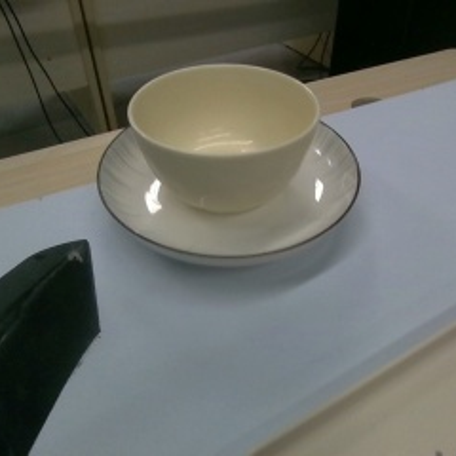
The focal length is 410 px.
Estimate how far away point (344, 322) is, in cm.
23.2
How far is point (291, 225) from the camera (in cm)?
27.8
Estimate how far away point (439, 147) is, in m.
0.363
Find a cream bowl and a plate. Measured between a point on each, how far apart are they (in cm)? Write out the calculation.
Cream bowl: at (221, 118), depth ~ 31.6 cm
Plate: at (249, 238), depth ~ 26.9 cm
Gap in the image plane ~ 9.3 cm
Depth gap = 31.6 - 26.9 = 4.7 cm
Straight-line distance = sqrt(gap in the image plane**2 + depth gap**2) = sqrt(9.3**2 + 4.7**2) = 10.4 cm
